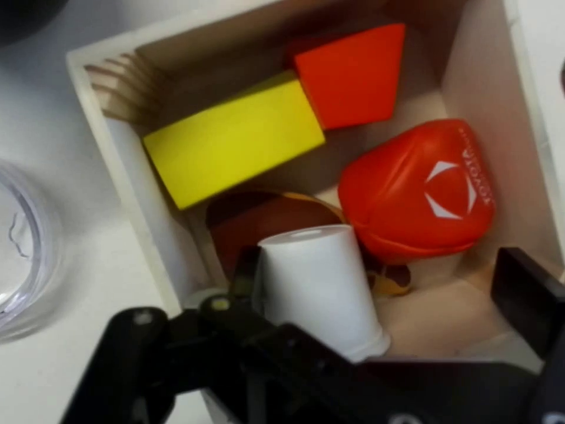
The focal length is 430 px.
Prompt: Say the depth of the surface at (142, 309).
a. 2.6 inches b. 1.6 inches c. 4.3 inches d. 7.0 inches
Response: c. 4.3 inches

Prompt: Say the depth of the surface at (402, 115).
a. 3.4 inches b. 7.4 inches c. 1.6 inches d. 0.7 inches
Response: b. 7.4 inches

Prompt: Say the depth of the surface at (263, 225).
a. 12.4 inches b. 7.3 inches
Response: b. 7.3 inches

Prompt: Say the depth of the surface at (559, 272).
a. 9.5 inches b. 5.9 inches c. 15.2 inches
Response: b. 5.9 inches

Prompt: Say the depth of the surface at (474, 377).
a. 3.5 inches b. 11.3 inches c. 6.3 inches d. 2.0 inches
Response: a. 3.5 inches

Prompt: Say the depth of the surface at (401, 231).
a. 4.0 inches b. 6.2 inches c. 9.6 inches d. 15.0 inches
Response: b. 6.2 inches

